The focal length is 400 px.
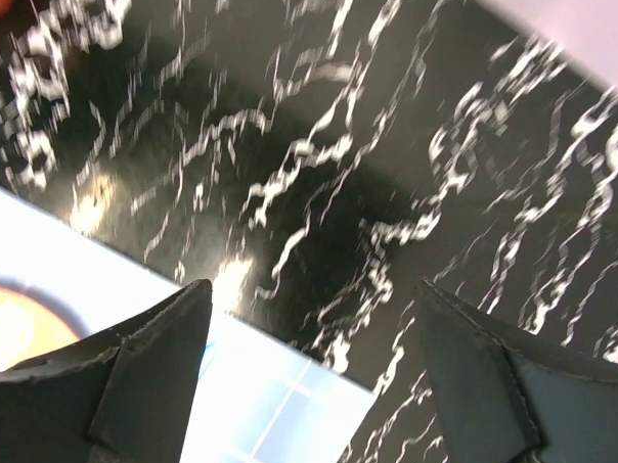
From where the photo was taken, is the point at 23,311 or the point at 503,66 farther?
the point at 503,66

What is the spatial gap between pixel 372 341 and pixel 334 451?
0.11 metres

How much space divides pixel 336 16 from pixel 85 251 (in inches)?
11.72

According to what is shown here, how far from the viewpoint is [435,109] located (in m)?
0.37

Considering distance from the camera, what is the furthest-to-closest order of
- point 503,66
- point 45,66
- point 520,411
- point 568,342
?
point 568,342 → point 503,66 → point 45,66 → point 520,411

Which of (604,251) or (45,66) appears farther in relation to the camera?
(604,251)

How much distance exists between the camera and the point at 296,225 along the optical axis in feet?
1.18

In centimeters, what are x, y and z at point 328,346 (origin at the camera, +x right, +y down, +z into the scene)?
(1.9, 10.7, 37.1)

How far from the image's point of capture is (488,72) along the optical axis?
0.37 metres

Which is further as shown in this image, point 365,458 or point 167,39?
point 365,458

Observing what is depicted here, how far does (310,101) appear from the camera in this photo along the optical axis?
1.162ft

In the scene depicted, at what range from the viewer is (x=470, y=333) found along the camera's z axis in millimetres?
94

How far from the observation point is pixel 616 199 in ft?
1.28

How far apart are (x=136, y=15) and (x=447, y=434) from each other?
0.38 m

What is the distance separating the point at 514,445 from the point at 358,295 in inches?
11.73

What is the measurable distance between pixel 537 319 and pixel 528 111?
0.664ft

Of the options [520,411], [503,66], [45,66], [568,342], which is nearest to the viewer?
[520,411]

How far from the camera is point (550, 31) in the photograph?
1.212 feet

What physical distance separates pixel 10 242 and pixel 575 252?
51.7 cm

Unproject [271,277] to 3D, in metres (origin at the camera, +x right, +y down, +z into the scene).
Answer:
(-0.033, 0.041, 0.362)

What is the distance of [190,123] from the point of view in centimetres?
34.6

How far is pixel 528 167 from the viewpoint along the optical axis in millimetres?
378

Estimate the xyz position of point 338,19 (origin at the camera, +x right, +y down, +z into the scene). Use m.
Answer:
(0.026, -0.186, 0.352)
